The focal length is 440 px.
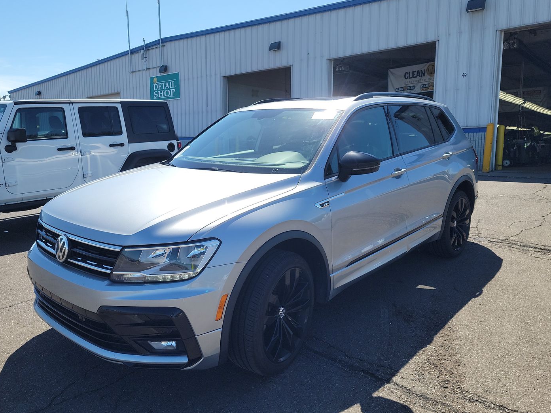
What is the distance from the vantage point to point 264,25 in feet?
60.7

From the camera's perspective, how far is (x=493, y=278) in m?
4.56

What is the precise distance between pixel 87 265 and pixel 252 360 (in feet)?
3.59

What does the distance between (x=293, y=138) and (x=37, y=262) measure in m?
2.03

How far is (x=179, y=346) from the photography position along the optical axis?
2353 millimetres

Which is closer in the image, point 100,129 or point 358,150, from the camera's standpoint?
point 358,150

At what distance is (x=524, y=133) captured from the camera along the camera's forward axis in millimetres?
18665

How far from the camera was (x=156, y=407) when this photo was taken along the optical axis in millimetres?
2542

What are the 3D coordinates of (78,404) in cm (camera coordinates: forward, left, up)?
(256, 114, -115)

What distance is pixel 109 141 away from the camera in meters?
7.25

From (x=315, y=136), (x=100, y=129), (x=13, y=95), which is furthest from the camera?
(x=13, y=95)

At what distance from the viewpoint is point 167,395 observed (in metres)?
2.66

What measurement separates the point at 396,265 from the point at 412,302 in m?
1.03

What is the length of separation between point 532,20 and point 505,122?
491 inches

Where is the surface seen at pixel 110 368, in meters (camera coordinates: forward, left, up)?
(2.96, 1.10, -1.09)

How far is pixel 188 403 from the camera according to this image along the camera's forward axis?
2.58m

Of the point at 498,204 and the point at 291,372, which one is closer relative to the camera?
the point at 291,372

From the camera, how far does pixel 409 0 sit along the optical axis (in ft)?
48.2

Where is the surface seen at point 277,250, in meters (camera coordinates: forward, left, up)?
(2.78, -0.01, -0.28)

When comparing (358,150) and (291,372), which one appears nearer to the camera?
(291,372)

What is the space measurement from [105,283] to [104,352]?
39 centimetres

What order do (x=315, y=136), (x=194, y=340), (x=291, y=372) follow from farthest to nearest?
(x=315, y=136), (x=291, y=372), (x=194, y=340)

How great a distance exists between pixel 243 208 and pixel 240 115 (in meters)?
1.88
